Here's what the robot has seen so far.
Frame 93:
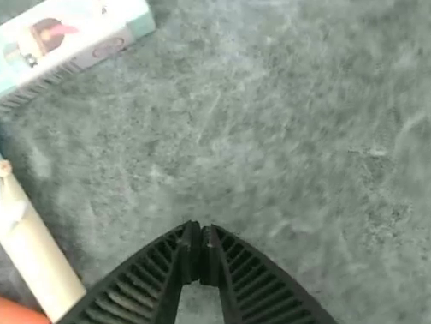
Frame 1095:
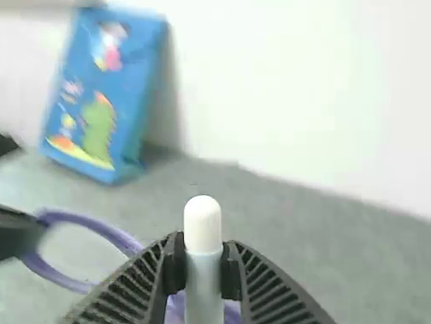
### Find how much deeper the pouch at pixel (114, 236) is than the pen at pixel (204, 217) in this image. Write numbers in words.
Eleven centimetres

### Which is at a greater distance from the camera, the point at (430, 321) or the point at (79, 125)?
The point at (79, 125)

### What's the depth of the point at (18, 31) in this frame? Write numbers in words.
Seventy-five centimetres

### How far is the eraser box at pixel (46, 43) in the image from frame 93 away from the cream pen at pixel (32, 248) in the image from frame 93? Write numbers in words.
Six centimetres

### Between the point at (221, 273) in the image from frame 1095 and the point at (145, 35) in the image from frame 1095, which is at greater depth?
The point at (145, 35) in the image from frame 1095

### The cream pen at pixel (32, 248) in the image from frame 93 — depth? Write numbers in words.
Eleven centimetres

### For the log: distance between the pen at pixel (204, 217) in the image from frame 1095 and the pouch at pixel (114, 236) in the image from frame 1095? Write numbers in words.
Twelve centimetres

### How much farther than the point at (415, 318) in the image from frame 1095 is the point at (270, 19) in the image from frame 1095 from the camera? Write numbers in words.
Fourteen centimetres

